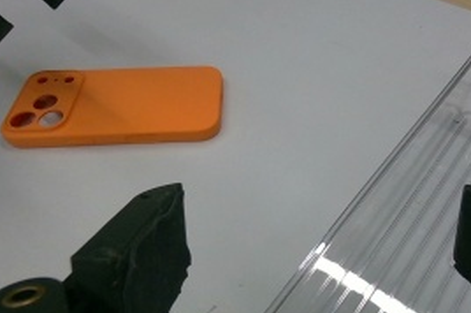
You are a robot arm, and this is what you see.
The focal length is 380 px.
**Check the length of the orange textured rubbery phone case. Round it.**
6 inches.

